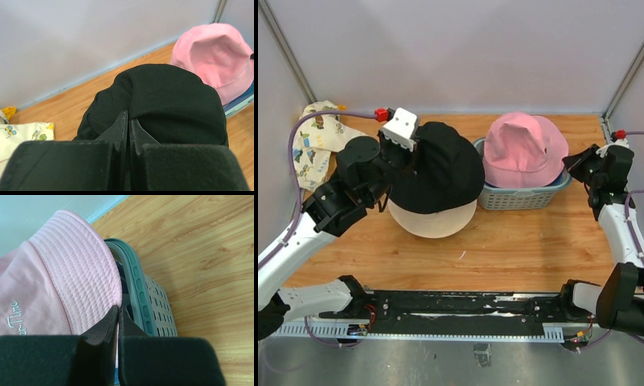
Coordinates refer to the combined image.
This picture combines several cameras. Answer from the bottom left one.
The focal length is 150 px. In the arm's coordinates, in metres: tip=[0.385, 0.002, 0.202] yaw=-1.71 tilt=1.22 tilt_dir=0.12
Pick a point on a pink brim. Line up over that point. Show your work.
Pink brim: pixel (83, 274)
Spot straight below the gripper: (170, 319)
Offset right in the picture ≈ -0.040 m
Offset up in the picture ≈ 0.041 m
Picture right, in the arm's axes = (cos(yaw), sin(yaw)) = (cos(-1.71), sin(-1.71)) = (-0.139, -0.990)
Picture up, in the arm's axes = (-sin(yaw), cos(yaw)) = (0.990, -0.139)
Move = offset right × picture right + offset up × picture up = -0.040 × (-0.139, -0.990) + 0.041 × (0.990, -0.139) = (0.046, 0.034) m
Target = tip + move = (0.385, 0.002) + (0.046, 0.034) = (0.431, 0.036) m
Length of the move = √(0.046² + 0.034²) = 0.057 m
Lined up already (within 0.02 m)? 0.057 ≥ 0.02, so no
